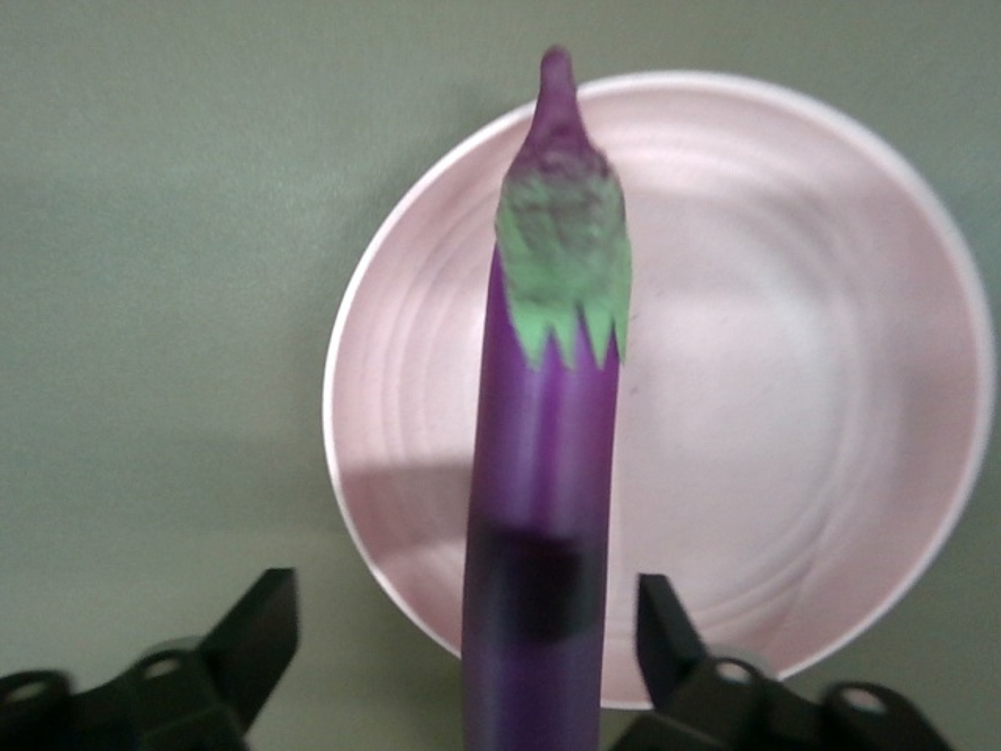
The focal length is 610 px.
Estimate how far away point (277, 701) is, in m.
0.244
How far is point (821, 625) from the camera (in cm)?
20.0
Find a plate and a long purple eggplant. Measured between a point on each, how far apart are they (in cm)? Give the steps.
Plate: pixel (807, 387), depth: about 19.6 cm
Long purple eggplant: pixel (557, 298), depth: about 14.2 cm
Gap in the image plane: about 8.9 cm
Depth gap = 19.6 - 14.2 = 5.4 cm
Total distance = sqrt(gap in the image plane^2 + depth gap^2) = sqrt(8.9^2 + 5.4^2) = 10.4 cm
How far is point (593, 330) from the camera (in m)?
0.144
